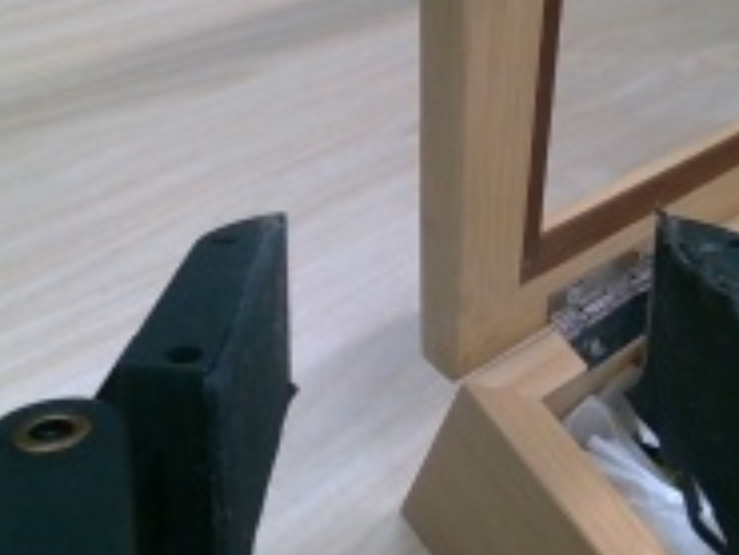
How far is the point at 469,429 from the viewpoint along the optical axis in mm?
191

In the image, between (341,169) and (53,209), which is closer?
(53,209)

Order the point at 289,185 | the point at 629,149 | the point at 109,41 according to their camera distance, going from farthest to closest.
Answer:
the point at 109,41, the point at 289,185, the point at 629,149

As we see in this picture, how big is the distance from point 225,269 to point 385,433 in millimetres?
171

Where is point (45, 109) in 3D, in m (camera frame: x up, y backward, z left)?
(0.060, -0.312, 0.116)

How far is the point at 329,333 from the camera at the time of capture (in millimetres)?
275

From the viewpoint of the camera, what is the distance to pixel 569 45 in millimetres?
170

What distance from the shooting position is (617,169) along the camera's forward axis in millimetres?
202

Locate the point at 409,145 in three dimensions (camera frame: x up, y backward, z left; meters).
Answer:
(0.050, -0.329, -0.015)

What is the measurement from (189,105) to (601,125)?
0.591 feet

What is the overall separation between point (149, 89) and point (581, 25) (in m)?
0.200

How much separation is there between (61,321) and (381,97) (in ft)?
0.496

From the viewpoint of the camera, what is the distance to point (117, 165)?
0.989ft

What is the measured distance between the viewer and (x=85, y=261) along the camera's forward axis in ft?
0.909

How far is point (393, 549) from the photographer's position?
0.779 ft

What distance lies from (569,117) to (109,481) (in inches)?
5.60

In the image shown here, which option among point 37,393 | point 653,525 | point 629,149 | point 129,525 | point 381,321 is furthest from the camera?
point 381,321

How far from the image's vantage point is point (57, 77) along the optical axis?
32.2 cm

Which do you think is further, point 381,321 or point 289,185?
point 289,185

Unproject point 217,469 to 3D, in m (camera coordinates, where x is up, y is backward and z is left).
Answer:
(-0.017, -0.077, 0.013)

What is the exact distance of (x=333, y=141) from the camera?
32.4 cm

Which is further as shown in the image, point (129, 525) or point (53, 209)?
point (53, 209)

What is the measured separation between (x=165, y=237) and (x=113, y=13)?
11.6 cm
